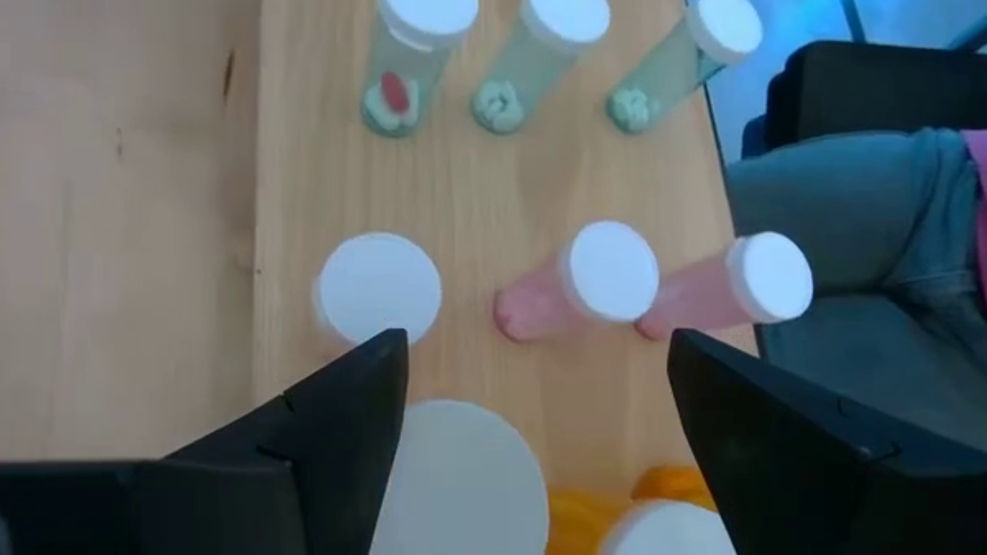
To reach the wide white cap at column 378, row 286, the hand has to go left.
To reach the pink bottle at column 748, row 284, the hand has to go right.
In the gripper's camera frame, the direction toward the wide white cap at column 378, row 286 is up.
Along where the gripper points, the separation between its tips and the pink bottle at column 748, row 284 is 4 centimetres.
